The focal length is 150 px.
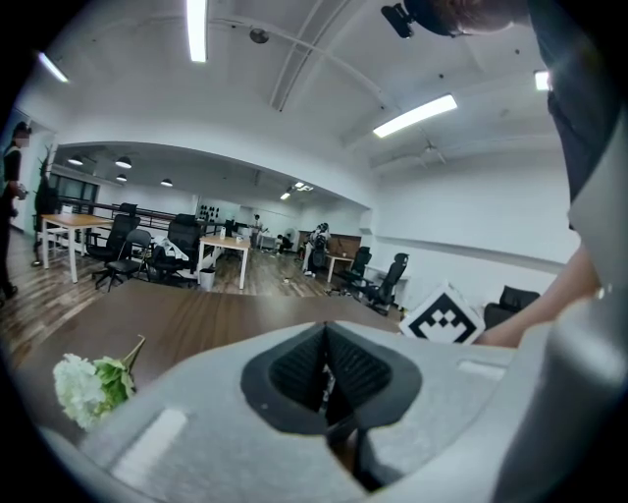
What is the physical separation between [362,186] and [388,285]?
2503mm

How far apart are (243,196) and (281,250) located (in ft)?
7.944

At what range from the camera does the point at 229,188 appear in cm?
451.4

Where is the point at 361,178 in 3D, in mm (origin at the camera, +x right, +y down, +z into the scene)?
(1028, -1762, 3449)

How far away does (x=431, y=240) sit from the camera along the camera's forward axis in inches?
98.13

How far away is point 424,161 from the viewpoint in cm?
248.2

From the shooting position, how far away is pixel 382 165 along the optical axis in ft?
10.578

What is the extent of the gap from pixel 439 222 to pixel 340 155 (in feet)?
8.343

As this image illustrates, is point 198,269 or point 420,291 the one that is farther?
point 420,291

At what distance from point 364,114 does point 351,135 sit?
64.3 centimetres

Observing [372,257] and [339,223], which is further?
[339,223]

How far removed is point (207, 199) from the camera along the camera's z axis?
14.545 feet

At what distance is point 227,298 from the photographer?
589 millimetres

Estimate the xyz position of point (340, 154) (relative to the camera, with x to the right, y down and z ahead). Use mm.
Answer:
(474, -2178, 3094)

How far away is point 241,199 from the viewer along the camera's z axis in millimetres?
4806

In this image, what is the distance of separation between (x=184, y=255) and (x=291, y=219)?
13.921 ft

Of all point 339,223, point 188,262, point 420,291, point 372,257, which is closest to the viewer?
point 188,262

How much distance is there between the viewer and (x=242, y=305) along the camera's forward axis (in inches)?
22.81

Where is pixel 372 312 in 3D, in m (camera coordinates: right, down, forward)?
(0.302, 0.376, 0.800)

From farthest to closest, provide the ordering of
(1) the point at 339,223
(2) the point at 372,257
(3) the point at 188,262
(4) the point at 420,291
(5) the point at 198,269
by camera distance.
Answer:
(1) the point at 339,223
(2) the point at 372,257
(4) the point at 420,291
(5) the point at 198,269
(3) the point at 188,262

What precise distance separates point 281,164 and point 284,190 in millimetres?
3043

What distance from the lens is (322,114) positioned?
93.17 inches

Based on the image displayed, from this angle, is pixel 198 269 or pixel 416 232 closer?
pixel 198 269
